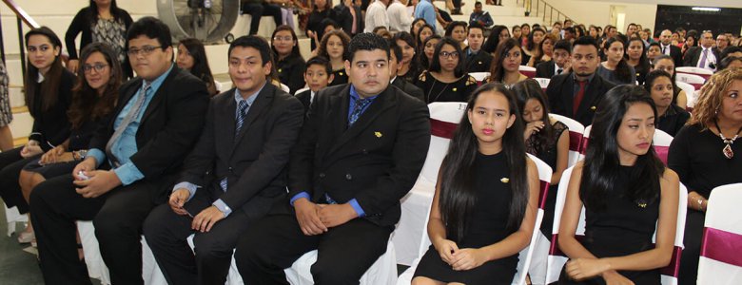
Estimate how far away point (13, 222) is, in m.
3.591
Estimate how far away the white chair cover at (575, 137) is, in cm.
325.2
